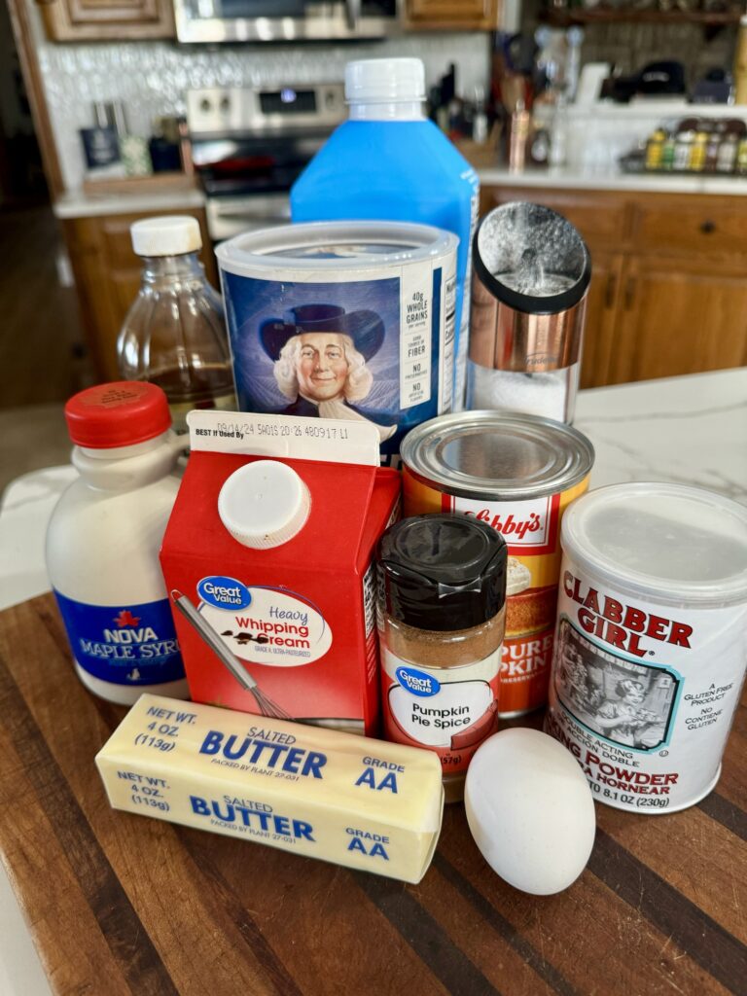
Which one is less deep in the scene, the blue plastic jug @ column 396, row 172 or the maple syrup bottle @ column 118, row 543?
The maple syrup bottle
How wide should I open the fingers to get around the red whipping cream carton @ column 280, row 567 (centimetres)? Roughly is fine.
~8 cm
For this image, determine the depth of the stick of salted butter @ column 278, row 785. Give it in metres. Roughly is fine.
~0.40 m
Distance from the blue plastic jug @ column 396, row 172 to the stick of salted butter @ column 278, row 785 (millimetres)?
~292 mm
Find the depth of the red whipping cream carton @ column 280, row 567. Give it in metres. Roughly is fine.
~0.40 m
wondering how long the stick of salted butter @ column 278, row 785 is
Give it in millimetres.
~129 mm
